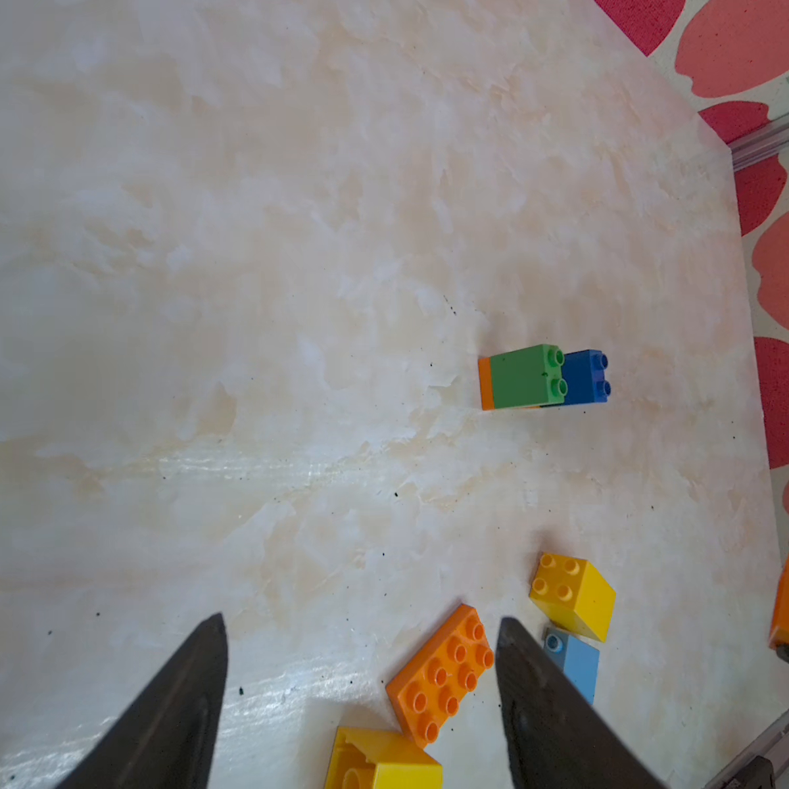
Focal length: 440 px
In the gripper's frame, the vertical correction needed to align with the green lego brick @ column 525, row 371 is 2.1 centimetres down.
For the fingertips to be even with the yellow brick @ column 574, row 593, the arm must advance 12.4 centimetres.
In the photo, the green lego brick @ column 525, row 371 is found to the right of the gripper.
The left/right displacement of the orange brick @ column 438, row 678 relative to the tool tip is 3.9 centimetres right.
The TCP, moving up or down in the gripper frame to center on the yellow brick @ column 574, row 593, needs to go 13.9 centimetres down.
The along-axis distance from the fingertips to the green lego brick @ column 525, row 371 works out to 17.1 centimetres.
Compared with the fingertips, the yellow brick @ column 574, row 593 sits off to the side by 13.0 centimetres right.
